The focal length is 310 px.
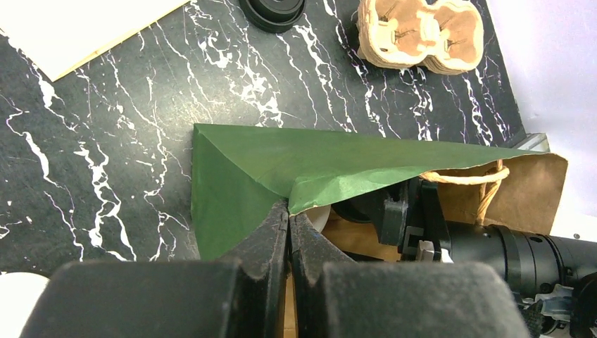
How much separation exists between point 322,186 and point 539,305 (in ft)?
0.428

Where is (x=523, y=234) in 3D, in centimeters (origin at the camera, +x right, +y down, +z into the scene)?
(13.4, 3.6, 17.5)

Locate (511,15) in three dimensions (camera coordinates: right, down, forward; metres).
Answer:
(0.428, -0.307, 0.589)

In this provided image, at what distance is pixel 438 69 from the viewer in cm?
46.0

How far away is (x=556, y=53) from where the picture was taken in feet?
1.831

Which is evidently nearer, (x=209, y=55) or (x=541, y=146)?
(x=209, y=55)

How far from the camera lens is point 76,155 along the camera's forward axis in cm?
32.7

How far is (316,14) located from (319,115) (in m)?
0.145

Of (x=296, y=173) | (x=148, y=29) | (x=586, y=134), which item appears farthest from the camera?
(x=586, y=134)

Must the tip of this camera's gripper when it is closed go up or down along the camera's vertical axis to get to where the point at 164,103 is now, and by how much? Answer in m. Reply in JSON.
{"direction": "up", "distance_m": 0.099}

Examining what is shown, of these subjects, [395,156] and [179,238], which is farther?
[179,238]

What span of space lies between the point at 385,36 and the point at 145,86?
1.124 feet

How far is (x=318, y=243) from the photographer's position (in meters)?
0.091

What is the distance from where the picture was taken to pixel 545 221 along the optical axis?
0.210 m

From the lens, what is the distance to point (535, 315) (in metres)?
0.156

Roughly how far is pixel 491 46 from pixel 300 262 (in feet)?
2.249

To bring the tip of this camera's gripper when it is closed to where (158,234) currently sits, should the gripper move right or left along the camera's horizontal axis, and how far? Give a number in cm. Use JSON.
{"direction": "left", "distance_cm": 15.8}

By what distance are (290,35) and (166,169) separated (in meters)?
0.245

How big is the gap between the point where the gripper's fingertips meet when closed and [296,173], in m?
0.021

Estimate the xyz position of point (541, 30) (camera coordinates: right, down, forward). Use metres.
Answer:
(0.464, -0.264, 0.562)

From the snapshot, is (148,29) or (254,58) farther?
(254,58)

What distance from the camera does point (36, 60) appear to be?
1.018 feet

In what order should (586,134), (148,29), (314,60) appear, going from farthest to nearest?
(586,134)
(314,60)
(148,29)

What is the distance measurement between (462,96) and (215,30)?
17.55 inches

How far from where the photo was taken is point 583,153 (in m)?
0.599

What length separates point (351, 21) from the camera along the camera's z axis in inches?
18.09

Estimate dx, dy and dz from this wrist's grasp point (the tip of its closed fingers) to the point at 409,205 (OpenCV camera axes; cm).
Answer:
(7.4, 0.3, 3.6)
